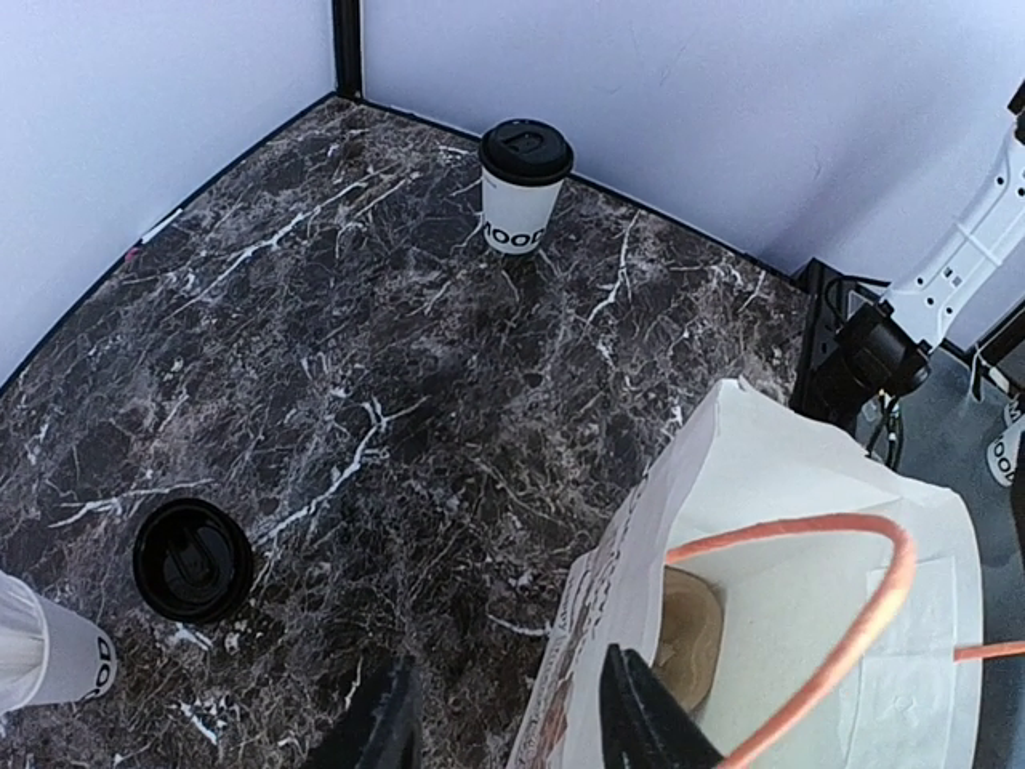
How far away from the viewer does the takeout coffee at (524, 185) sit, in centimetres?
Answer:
46.5
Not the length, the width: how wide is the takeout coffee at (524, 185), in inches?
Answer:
2.9
